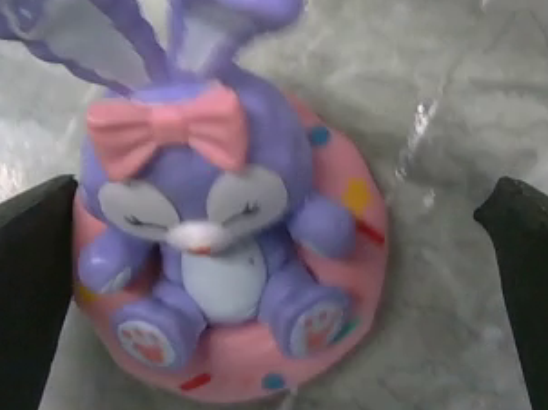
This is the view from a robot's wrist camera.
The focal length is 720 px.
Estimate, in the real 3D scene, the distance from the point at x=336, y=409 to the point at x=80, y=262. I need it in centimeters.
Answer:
6.6 cm.
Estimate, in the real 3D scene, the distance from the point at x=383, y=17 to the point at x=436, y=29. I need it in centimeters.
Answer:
1.2 cm.
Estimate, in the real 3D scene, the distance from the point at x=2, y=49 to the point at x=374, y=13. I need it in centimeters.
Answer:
8.1 cm.
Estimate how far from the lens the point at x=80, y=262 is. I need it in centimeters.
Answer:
12.7 cm.
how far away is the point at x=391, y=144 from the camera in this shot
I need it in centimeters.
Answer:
15.1 cm.
